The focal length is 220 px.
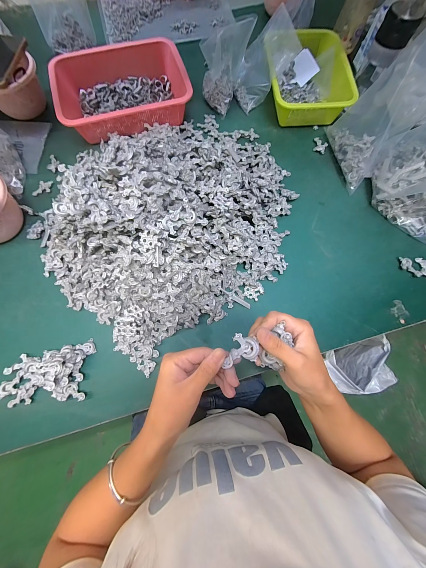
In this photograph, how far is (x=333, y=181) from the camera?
54.2 cm

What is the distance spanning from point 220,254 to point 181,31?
2.625 ft

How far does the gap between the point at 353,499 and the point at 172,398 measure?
0.600 ft

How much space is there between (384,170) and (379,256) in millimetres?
193

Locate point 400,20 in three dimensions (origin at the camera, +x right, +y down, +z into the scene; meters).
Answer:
(0.392, -0.549, 0.462)

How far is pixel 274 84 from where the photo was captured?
0.536 metres

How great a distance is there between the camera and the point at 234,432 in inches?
12.42

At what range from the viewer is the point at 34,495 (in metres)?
0.890

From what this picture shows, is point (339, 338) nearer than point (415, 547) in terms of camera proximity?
No

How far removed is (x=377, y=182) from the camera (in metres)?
0.499

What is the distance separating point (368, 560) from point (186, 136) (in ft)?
2.360

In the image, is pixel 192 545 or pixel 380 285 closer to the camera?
pixel 192 545

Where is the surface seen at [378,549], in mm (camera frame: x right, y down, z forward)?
(123, 196, 157)

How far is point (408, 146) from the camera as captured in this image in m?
0.519

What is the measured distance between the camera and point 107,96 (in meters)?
0.573

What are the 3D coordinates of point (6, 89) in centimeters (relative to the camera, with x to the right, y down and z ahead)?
(-46.0, -43.3, 49.5)

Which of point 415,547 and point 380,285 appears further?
point 380,285

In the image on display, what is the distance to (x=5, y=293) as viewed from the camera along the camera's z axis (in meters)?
0.443

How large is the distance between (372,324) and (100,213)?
528 millimetres

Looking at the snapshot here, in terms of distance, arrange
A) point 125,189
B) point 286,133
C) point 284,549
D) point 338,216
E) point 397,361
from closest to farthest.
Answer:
point 284,549 → point 125,189 → point 338,216 → point 286,133 → point 397,361

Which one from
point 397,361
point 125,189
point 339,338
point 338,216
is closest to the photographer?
point 125,189

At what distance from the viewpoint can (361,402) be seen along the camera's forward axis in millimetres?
1056

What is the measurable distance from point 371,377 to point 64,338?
928 mm
